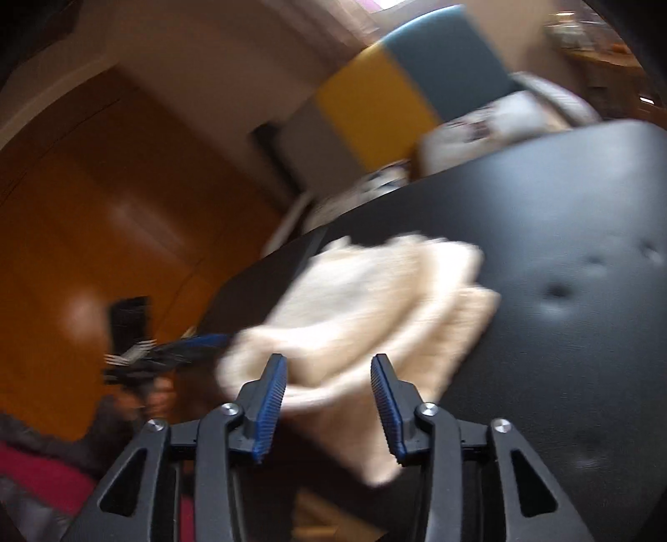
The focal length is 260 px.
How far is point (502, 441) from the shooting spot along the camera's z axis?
53 mm

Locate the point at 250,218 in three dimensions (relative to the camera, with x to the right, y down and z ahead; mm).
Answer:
(-535, -490, 1653)

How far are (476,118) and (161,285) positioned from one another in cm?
158.0

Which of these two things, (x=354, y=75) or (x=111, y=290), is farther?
(x=111, y=290)

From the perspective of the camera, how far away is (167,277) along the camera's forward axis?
3.971 feet

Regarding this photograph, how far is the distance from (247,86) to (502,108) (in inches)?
51.12

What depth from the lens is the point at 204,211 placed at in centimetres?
141.1

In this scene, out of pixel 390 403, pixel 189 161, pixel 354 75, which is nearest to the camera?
pixel 390 403

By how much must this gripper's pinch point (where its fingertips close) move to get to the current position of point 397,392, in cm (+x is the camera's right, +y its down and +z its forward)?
(2.4, 0.0, -4.5)

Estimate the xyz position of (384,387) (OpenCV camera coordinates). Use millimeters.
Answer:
(21, 36, 89)

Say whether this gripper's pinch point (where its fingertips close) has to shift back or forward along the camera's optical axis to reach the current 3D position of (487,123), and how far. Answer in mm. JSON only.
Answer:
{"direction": "forward", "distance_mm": 387}

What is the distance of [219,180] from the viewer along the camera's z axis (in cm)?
150.1

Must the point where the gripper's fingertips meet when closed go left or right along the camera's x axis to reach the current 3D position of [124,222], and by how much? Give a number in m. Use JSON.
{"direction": "left", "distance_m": 1.126}

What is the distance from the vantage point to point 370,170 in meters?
1.030

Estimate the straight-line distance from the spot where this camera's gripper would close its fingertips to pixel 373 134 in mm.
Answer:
1051

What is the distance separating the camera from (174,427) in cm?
6.4

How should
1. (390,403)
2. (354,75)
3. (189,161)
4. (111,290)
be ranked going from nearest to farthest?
1. (390,403)
2. (354,75)
3. (111,290)
4. (189,161)

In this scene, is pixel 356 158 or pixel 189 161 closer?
pixel 356 158

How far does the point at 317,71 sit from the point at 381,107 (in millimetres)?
466

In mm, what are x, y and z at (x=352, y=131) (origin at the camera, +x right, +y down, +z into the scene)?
(104, -678, 940)

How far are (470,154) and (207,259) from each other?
1.411m

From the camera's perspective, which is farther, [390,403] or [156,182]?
[156,182]

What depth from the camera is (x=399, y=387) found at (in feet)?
0.286

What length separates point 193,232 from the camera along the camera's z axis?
1.354m

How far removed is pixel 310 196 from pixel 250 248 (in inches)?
22.50

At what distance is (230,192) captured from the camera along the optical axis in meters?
1.564

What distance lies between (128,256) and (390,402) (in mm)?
1480
